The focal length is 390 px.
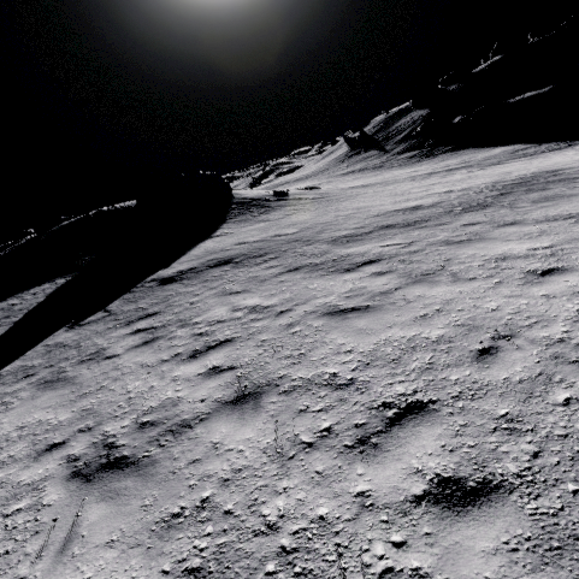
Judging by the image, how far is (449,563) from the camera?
8.15ft

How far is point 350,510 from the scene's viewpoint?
309 centimetres

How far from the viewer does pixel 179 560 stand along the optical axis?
323cm

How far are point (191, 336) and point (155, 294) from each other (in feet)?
16.8

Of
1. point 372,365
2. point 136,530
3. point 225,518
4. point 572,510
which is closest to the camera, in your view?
point 572,510

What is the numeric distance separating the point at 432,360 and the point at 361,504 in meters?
2.10

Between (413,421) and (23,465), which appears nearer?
(413,421)

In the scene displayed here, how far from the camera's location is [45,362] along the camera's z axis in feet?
31.1

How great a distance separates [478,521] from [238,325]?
225 inches

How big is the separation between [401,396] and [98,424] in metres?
4.34

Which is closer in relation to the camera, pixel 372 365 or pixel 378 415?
pixel 378 415

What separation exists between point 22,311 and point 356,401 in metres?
15.9

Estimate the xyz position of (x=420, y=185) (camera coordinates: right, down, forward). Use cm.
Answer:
(787, -618, 2221)

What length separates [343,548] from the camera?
283cm

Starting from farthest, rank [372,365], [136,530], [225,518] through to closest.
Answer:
[372,365] → [136,530] → [225,518]

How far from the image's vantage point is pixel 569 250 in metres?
6.66

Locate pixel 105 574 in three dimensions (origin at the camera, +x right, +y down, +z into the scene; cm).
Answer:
(-148, 232, 335)

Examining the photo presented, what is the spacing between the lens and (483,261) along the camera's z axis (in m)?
7.33

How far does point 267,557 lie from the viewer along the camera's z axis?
2972mm

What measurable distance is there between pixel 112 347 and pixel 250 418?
18.0 ft

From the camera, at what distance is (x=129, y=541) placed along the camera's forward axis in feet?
11.8

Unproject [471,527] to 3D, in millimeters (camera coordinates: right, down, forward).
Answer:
(1284, 1675, 2643)

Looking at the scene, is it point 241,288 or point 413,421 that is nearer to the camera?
point 413,421
